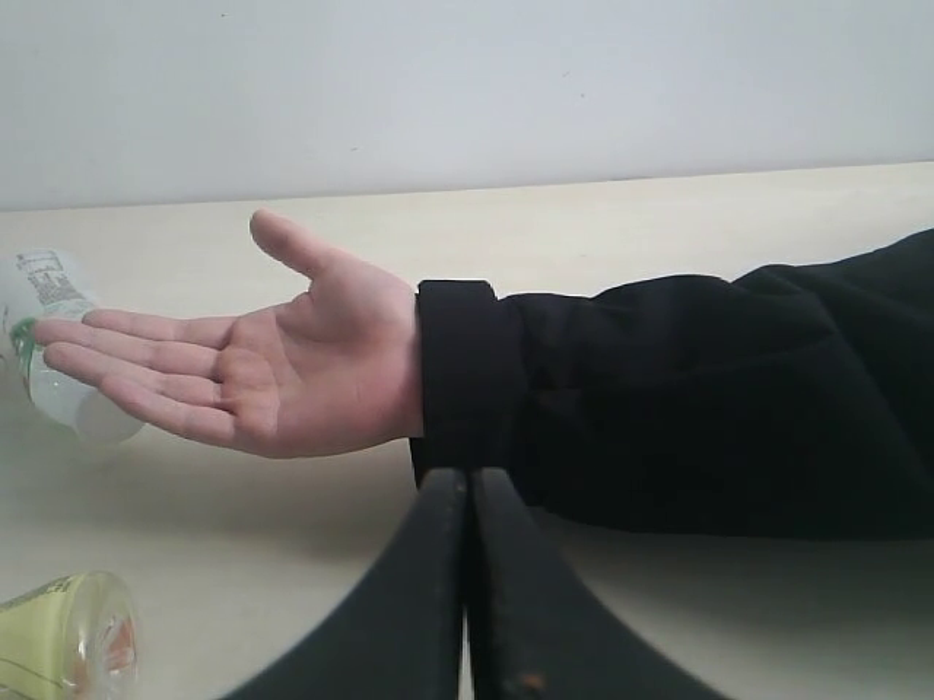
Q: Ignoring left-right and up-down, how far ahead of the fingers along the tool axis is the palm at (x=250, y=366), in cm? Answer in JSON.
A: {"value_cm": 17.9}
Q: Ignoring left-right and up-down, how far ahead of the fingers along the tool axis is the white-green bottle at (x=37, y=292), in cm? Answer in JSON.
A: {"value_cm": 31.1}
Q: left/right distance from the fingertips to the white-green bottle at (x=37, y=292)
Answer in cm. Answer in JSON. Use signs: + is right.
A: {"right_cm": -25.1}
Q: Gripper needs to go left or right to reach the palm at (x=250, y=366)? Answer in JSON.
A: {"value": "left"}
